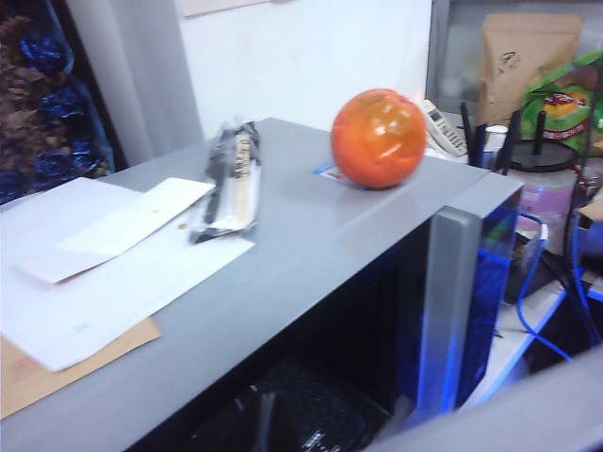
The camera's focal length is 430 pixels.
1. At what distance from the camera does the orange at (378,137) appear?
roughly 313 millimetres
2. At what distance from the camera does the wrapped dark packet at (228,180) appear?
roughly 368 millimetres
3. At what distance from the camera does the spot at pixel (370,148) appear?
roughly 315 millimetres
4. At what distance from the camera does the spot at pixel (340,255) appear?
roughly 280 millimetres
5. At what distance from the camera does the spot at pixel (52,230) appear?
roughly 327 millimetres
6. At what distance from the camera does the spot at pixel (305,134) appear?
roughly 480 millimetres
